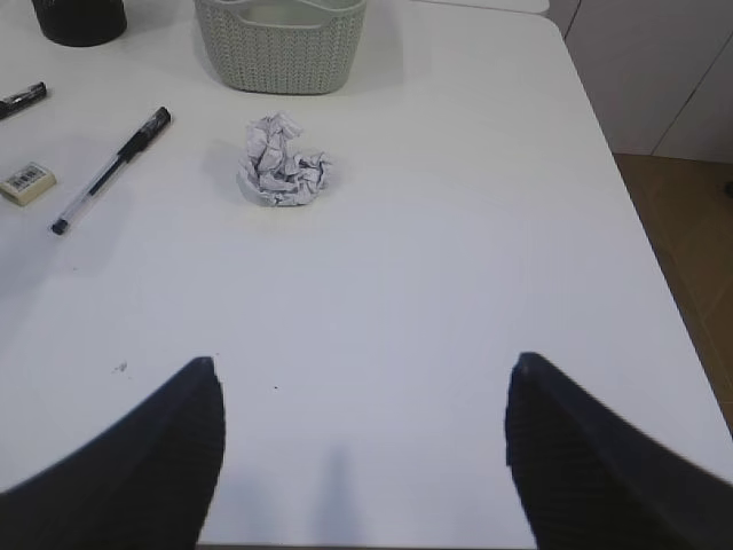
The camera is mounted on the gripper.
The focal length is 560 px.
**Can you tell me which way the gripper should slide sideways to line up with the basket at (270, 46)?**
Left

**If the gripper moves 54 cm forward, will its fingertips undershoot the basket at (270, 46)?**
No

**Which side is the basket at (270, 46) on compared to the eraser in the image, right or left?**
Right

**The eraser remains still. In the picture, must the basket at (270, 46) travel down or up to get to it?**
Down

